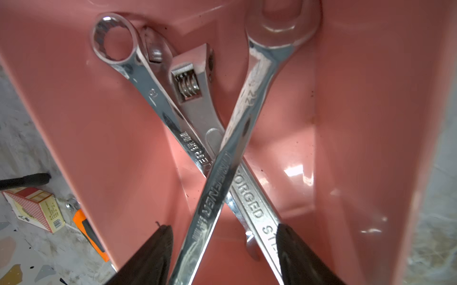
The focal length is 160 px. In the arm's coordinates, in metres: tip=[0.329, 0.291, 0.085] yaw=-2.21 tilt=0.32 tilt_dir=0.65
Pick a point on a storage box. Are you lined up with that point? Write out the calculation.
Storage box: at (43, 213)
Going straight down, the gripper lands at: (236, 204)
Error right in the picture ≈ -0.330 m
Error up in the picture ≈ -0.118 m
Picture right, in the arm's axes = (cos(yaw), sin(yaw)) = (cos(-2.21), sin(-2.21)) = (-0.597, -0.803)
Picture up, in the arm's axes = (-sin(yaw), cos(yaw)) = (0.803, -0.597)
Move = error right × picture right + error up × picture up = -0.330 × (-0.597, -0.803) + (-0.118) × (0.803, -0.597) = (0.102, 0.335) m
Goal = tip + move = (0.329, 0.291) + (0.102, 0.335) = (0.431, 0.626) m
Distance to move = √(0.102² + 0.335²) = 0.350 m
Lined up (within 0.02 m)? 0.350 ≥ 0.02, so no
